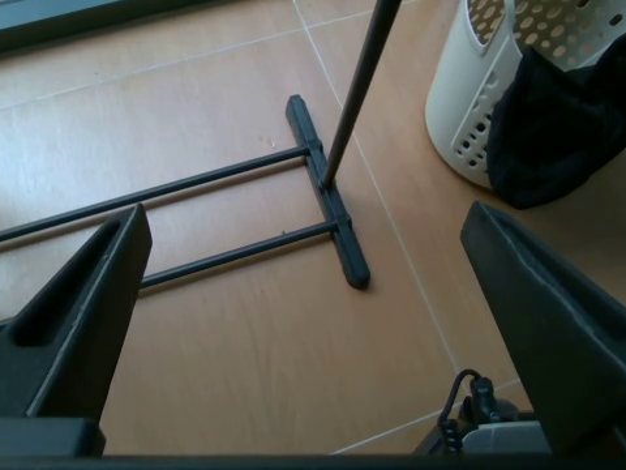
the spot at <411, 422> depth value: 70.8 cm
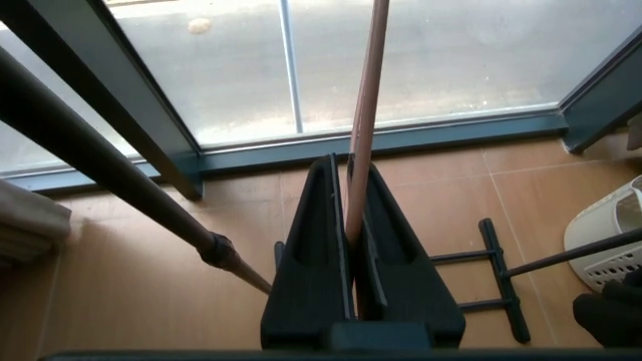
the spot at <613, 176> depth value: 127.6 cm
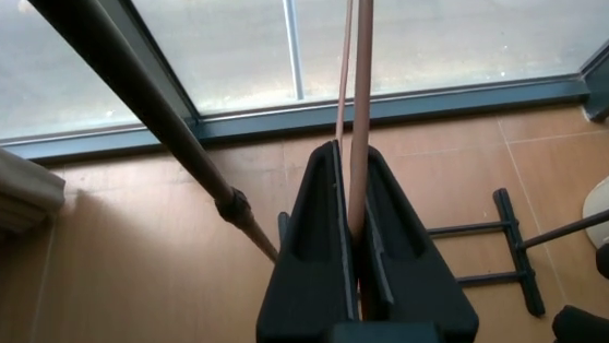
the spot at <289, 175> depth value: 129.6 cm
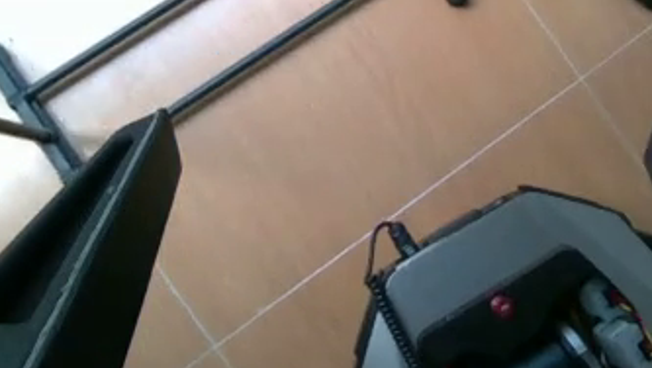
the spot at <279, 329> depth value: 115.4 cm
